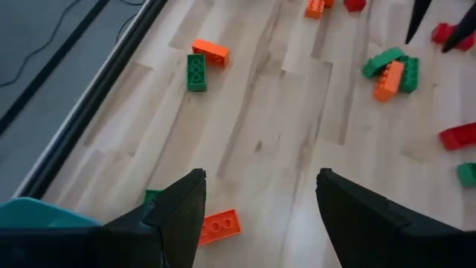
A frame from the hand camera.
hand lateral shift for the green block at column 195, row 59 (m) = 0.09 left
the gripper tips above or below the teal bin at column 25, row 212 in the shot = above
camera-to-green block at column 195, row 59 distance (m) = 0.42
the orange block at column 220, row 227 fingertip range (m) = 0.23
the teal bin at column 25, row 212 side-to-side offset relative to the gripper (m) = 0.27 left
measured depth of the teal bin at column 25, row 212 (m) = 0.29
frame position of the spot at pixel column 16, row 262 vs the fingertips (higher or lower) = lower
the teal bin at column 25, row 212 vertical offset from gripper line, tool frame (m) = 0.13 down
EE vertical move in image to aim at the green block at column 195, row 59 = up
